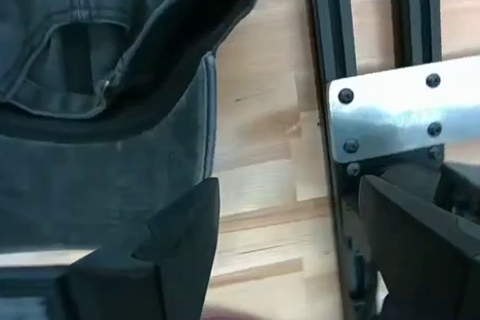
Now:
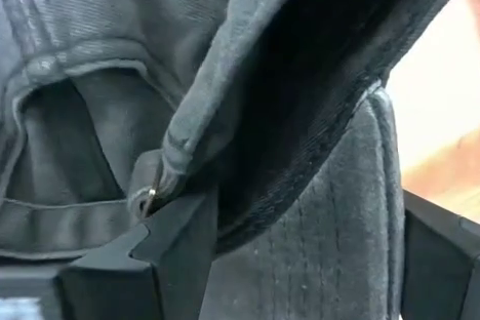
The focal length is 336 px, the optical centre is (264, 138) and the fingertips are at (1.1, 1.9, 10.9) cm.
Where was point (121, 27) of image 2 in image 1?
[126, 5]
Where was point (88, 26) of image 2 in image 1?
out of view
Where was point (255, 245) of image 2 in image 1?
[153, 131]
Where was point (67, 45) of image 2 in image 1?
[97, 8]
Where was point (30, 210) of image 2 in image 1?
[36, 88]
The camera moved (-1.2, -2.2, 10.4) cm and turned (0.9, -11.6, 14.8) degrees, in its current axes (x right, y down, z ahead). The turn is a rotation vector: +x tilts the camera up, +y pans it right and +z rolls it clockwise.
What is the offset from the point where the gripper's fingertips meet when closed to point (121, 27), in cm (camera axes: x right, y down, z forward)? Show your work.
Same point in image 1: (126, 5)
Lens distortion: small
With the camera's turn undone = (126, 5) rotated by (-0.9, 11.6, -14.8) degrees = (174, 48)
Shift in x = 174 - 121 = 53 px
Pixels from centre = 174 - 264 = -90 px
Depth = (focal length * move right - pixels from centre * move ahead) / shift = (336 * (-1.2) - (-90) * 10.4) / 53 = (-403.2 - (-936)) / 53 = 532.8 / 53 = 10.1 cm
Right of the camera = (x - centre x) * depth / focal length = (121 - 264) * 10.1 / 336 = -4.3 cm
Down from the camera = (y - centre y) * depth / focal length = (27 - 138) * 10.1 / 336 = -3.3 cm
From the fingertips = (right, down, depth) - fingertips = (-4.3, -3.3, 10.1) - (1.1, 1.9, 10.9) = (-5.4, -5.2, -0.8) cm
Would the fingertips close on that exact spot? no
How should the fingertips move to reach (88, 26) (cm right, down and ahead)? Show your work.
Same point in image 1: out of view, so can't triangulate
Estimated depth ~ 9.9 cm
Right of the camera = (x - centre x) * depth / focal length = (88 - 264) * 9.9 / 336 = -5.2 cm
Down from the camera = (y - centre y) * depth / focal length = (26 - 138) * 9.9 / 336 = -3.3 cm
From the fingertips = (right, down, depth) - fingertips = (-5.2, -3.3, 9.9) - (1.1, 1.9, 10.9) = (-6.3, -5.2, -1.0) cm
Would the fingertips close on that exact spot? no
